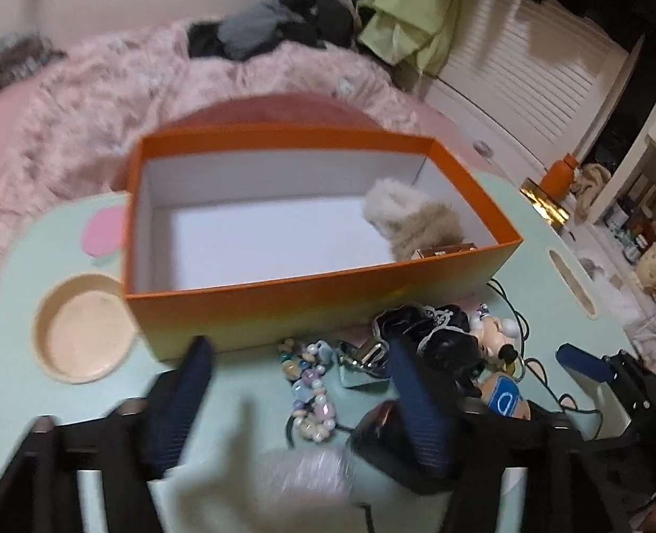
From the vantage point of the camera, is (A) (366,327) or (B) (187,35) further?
(B) (187,35)

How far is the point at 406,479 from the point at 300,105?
36.3 cm

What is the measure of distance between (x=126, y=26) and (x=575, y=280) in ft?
4.915

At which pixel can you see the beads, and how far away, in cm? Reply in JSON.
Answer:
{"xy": [309, 391], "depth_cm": 17.2}

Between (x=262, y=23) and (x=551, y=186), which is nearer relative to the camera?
(x=551, y=186)

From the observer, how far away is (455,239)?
223 mm

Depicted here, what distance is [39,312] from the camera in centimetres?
15.2

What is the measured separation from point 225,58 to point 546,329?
3.372 feet

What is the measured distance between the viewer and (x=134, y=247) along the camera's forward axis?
0.460 feet

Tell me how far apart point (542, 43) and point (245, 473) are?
109.2 cm

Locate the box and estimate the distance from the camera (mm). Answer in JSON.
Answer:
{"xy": [302, 304], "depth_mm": 154}

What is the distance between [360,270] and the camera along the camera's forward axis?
147 millimetres

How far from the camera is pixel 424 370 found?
3.68 inches

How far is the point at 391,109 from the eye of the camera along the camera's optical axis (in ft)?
2.356

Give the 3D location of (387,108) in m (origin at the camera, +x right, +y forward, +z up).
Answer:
(0.151, 0.718, 0.379)

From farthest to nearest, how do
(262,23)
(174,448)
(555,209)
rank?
1. (262,23)
2. (555,209)
3. (174,448)

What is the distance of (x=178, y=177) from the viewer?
8.05 inches

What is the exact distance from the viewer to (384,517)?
0.440 feet

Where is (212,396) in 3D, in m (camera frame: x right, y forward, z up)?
(-0.061, 0.158, -0.070)
